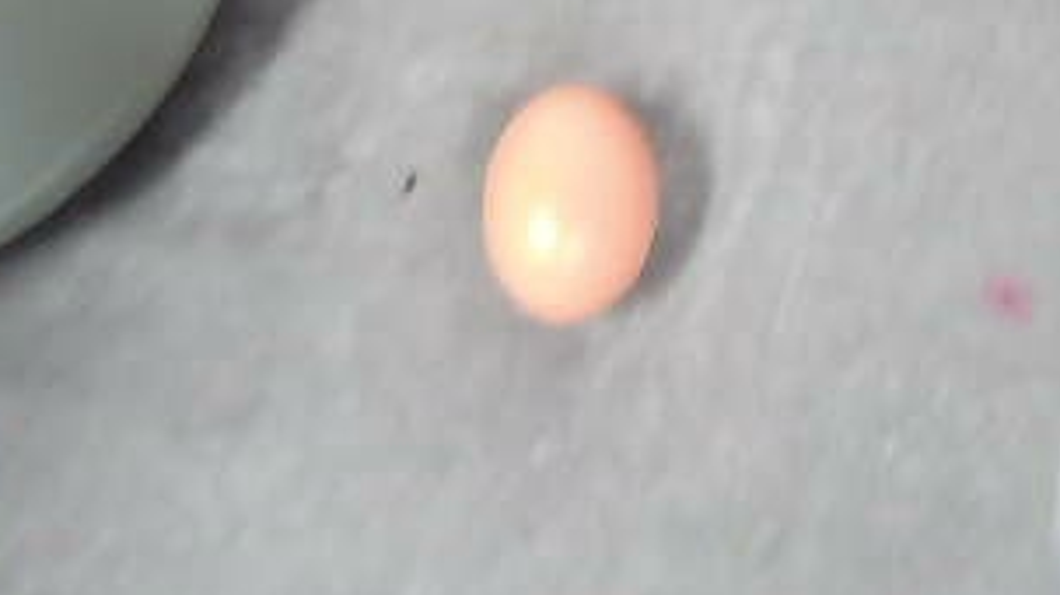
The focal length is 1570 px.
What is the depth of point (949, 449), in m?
0.360
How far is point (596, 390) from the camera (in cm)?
38.8
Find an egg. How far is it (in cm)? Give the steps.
Location: (571, 190)
Opposite edges: (571, 85), (571, 320)
Size in pixels = 320 - 85 = 235 px
True size ~ 5.7 cm
Depth = focal length * true size / size in pixels = 1570 * 5.7 / 235 = 38.1 cm
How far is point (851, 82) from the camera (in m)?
0.403
